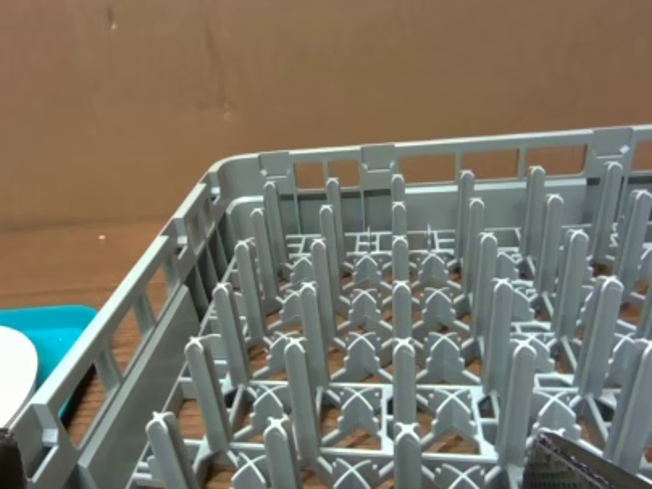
If this photo were flipped top to bottom, which half would the part of the rack located at [438, 351] appear in, left or right?
[a] left
[b] right
=> [b]
Which way should the gripper drift, right or left, to bump into the rack located at [438, 351]?
[a] right
[b] left
=> [a]
